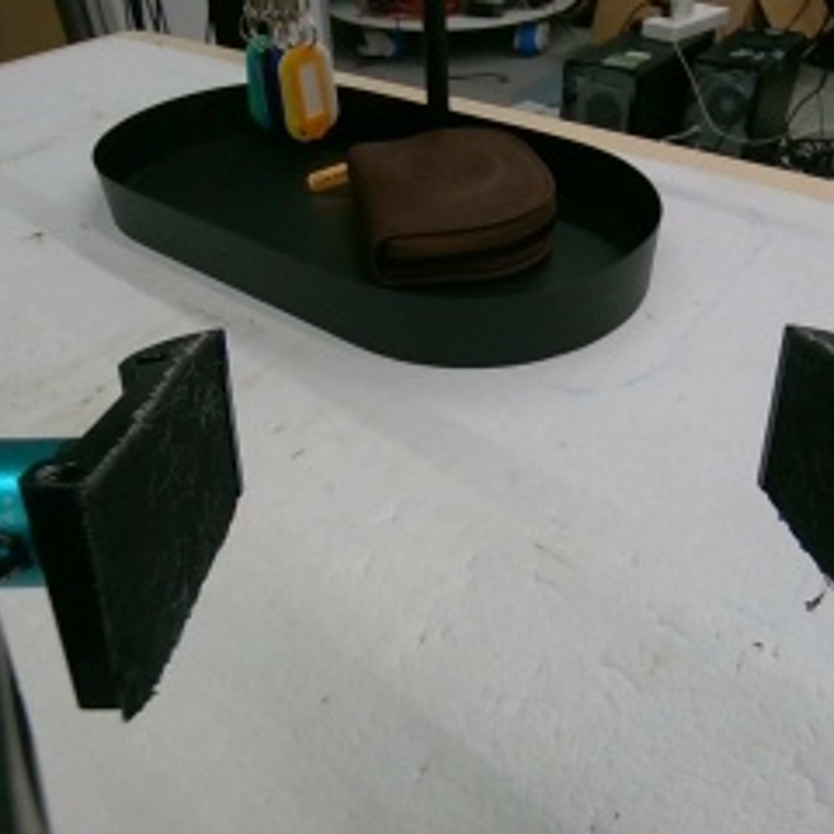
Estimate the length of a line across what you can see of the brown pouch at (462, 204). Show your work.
True size ≈ 8.1 cm
Edge pixels: (362, 212), (552, 198)
Size in pixels = sqrt((552 - 362)^2 + (212 - 198)^2) = 191 px
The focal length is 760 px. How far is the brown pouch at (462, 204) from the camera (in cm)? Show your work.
Distance from the camera = focal length * true size / size in pixels = 760 * 8.1 / 191 = 32.2 cm
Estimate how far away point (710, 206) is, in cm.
37.0
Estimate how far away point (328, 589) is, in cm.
20.4
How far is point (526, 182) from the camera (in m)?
0.33
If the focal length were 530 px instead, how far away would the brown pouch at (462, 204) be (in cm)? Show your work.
Distance from the camera = focal length * true size / size in pixels = 530 * 8.1 / 191 = 22.5 cm
